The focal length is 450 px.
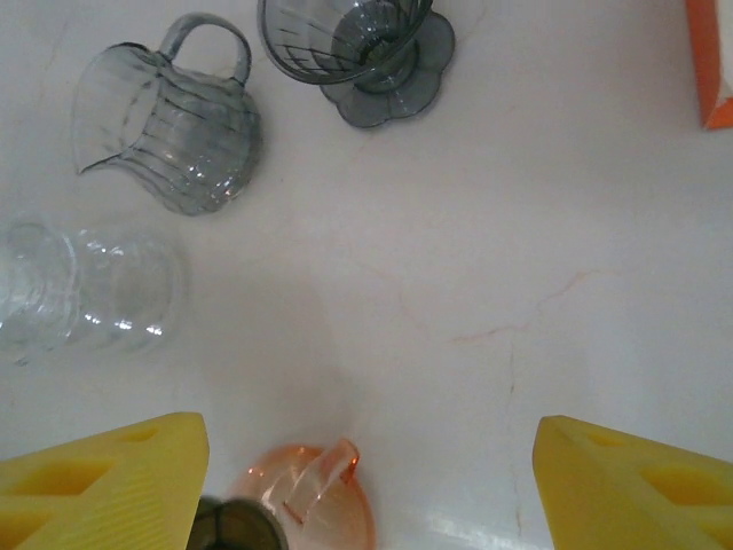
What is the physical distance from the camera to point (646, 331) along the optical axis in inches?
9.57

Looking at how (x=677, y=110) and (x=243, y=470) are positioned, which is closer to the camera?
(x=677, y=110)

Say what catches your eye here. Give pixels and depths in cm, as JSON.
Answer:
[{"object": "orange dripper", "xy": [310, 504], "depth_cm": 22.9}, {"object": "handle", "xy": [243, 55], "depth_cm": 31.9}]

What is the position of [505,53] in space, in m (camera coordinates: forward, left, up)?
(0.286, -0.090, 0.142)

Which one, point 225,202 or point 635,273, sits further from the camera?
point 225,202

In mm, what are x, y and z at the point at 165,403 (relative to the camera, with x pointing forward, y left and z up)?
(357, 159, -103)

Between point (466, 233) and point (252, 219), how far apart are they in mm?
162

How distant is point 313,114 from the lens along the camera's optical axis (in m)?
0.333

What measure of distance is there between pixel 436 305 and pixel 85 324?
235 millimetres

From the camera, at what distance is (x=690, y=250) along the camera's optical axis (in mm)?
240

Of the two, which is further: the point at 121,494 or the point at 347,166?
the point at 347,166

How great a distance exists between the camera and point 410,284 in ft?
0.963

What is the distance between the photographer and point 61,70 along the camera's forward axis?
17.55 inches

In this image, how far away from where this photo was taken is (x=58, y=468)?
7.1cm

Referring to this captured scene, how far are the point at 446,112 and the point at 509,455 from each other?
217 millimetres

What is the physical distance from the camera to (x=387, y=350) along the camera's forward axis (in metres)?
0.295

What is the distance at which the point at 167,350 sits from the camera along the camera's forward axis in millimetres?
361

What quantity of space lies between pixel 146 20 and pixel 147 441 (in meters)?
0.454
